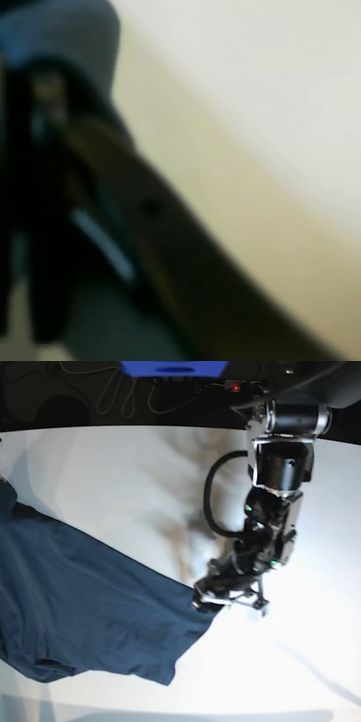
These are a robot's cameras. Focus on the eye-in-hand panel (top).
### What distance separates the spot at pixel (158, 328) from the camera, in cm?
7.1cm.

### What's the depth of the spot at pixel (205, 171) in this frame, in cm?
31.0cm.

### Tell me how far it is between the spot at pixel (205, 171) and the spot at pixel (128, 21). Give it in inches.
3.6in.

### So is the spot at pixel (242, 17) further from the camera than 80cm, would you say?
No.

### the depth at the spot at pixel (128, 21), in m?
0.345m.

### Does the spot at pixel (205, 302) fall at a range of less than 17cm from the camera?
Yes.

